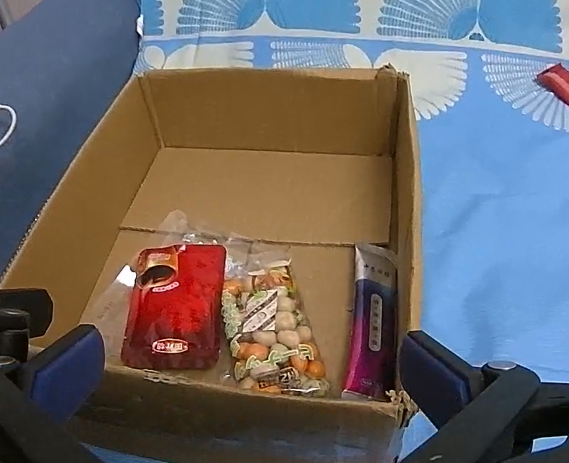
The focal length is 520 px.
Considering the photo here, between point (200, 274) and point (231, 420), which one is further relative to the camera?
point (200, 274)

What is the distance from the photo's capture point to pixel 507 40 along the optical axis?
668 mm

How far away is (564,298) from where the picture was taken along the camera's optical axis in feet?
1.400

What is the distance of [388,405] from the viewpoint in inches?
10.15

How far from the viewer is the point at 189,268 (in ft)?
1.400

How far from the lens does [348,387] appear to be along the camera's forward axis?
1.145 feet

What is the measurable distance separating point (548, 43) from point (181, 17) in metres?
0.548

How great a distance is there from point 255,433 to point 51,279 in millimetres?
210

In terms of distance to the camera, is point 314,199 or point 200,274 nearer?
point 200,274

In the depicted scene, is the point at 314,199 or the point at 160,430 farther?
the point at 314,199

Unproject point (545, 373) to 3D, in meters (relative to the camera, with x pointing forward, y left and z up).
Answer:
(0.379, -0.214, -0.116)

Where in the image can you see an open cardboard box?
(408,191)

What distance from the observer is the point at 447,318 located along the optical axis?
43.0cm

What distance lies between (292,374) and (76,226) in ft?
0.734

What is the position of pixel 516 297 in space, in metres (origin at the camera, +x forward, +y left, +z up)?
(0.435, -0.209, -0.060)

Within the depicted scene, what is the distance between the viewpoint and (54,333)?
0.392 meters

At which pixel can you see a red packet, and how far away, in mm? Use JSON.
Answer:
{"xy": [178, 310], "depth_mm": 404}

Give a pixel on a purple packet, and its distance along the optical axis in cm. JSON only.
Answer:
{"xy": [373, 324], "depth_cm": 39.1}

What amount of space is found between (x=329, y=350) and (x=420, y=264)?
11.8 cm

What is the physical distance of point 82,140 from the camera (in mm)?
609
